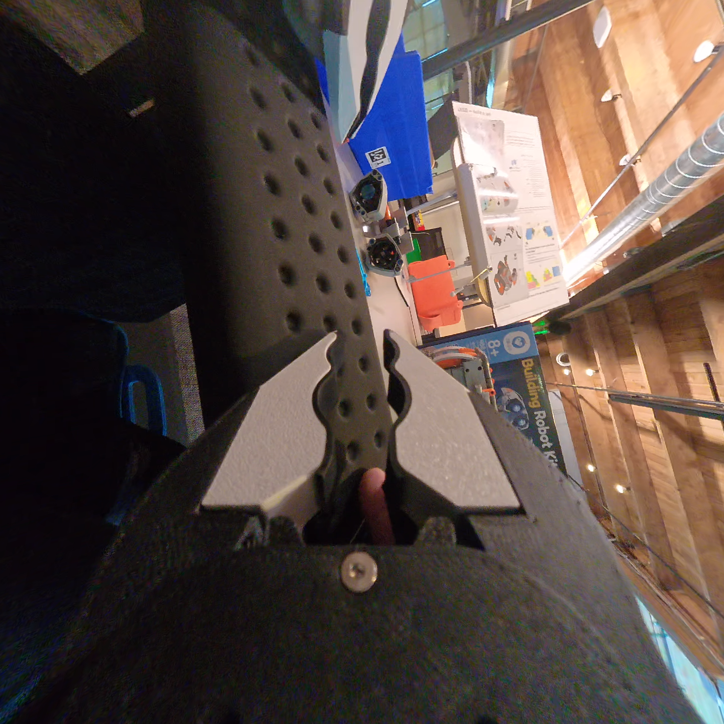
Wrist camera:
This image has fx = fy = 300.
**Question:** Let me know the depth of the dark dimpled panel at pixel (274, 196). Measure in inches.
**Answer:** 5.5 in

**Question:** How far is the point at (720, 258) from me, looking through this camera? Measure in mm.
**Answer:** 2809 mm

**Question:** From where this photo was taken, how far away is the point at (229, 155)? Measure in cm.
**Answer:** 12.3 cm

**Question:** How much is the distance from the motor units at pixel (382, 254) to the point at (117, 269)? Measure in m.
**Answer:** 0.238 m

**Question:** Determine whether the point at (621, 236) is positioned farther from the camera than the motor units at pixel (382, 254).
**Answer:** yes

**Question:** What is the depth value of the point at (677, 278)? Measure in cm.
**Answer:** 349.2 cm

